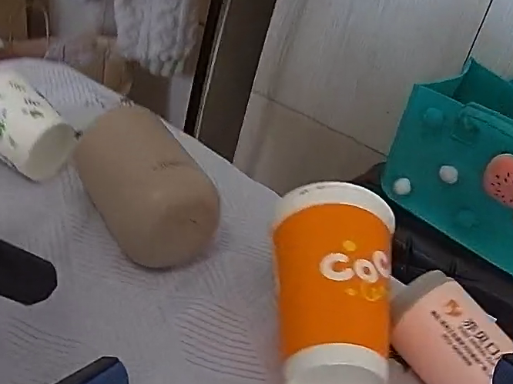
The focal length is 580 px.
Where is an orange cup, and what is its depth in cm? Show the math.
Position in the image: (334, 296)
Opposite edges: (276, 298), (393, 298)
Span in pixels = 393 − 276 = 117 px
Physical span ≈ 7.3 cm
Distance = focal length × physical span / span in pixels = 580 × 7.3 / 117 = 36.2 cm
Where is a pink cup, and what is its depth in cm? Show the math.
Position in the image: (454, 350)
Opposite edges: (422, 382), (493, 321)
Span in pixels = √((493 − 422)² + (382 − 321)²) = 94 px
Physical span ≈ 6.1 cm
Distance = focal length × physical span / span in pixels = 580 × 6.1 / 94 = 37.6 cm
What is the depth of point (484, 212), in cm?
77.3
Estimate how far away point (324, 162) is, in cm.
108.4
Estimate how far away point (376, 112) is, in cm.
99.0
